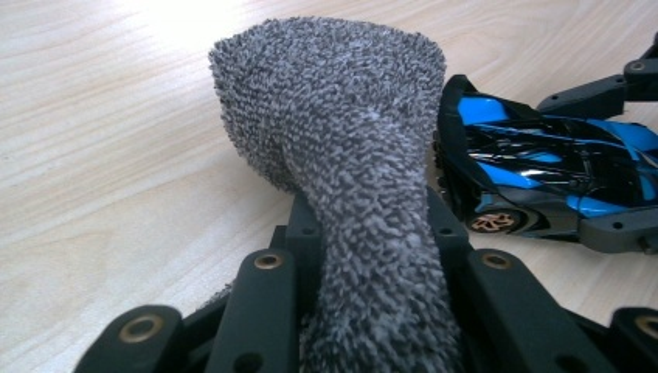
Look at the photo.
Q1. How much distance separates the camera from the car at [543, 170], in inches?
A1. 6 inches

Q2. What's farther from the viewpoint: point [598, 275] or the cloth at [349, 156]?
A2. point [598, 275]

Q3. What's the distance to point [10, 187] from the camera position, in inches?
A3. 5 inches

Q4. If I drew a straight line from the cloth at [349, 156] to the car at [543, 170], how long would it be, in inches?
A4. 4 inches

